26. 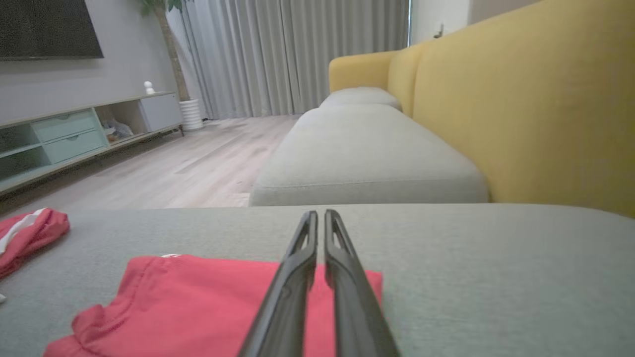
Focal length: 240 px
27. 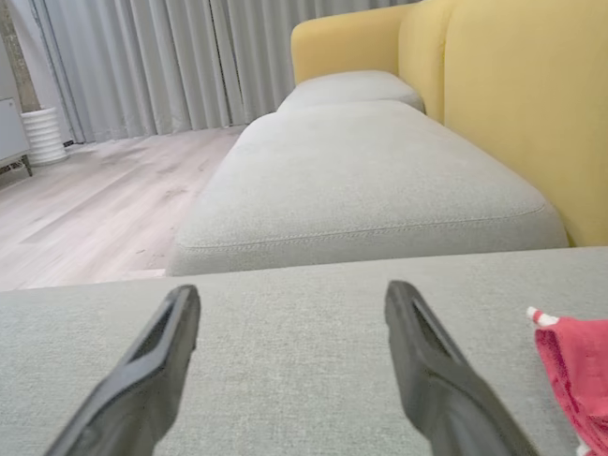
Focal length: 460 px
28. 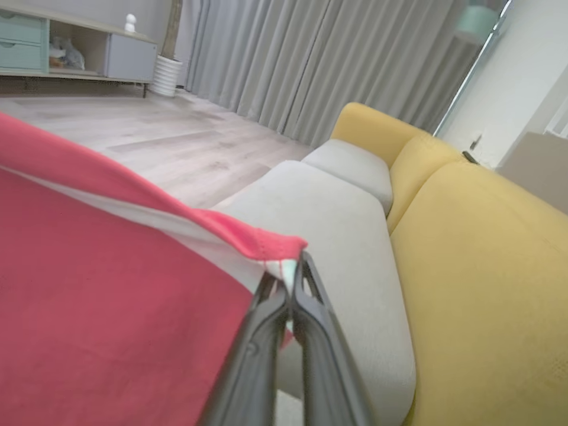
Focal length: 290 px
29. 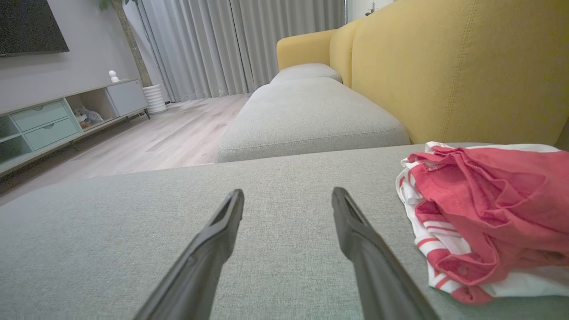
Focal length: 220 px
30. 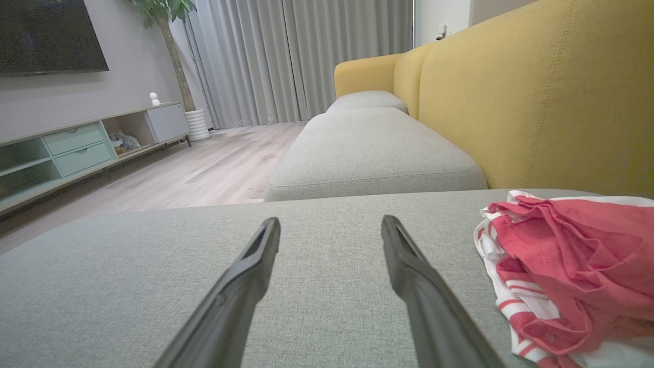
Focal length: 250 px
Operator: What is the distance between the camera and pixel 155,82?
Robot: I'd say 281.4 centimetres.
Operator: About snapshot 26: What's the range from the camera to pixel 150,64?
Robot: Close to 274.9 centimetres.
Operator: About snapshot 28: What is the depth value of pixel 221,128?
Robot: 287.1 centimetres.
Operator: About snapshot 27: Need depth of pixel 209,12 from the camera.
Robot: It's roughly 353.4 centimetres from the lens.
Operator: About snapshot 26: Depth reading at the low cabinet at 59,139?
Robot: 161.4 centimetres, roughly.
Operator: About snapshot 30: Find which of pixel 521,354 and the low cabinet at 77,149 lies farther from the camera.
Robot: The low cabinet at 77,149 is the more distant one.
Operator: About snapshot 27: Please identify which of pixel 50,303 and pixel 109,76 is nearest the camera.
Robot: That's pixel 50,303.
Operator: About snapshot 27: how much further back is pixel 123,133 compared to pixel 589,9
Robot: I'd say 330.5 centimetres.
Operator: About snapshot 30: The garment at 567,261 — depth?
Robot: Roughly 16.4 centimetres from the viewpoint.
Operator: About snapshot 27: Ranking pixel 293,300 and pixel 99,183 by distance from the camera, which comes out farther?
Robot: Pixel 99,183, by depth.
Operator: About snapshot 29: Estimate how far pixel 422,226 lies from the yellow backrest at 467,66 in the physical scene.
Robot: About 43.2 centimetres apart.
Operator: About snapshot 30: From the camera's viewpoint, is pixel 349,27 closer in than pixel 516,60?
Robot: Nope
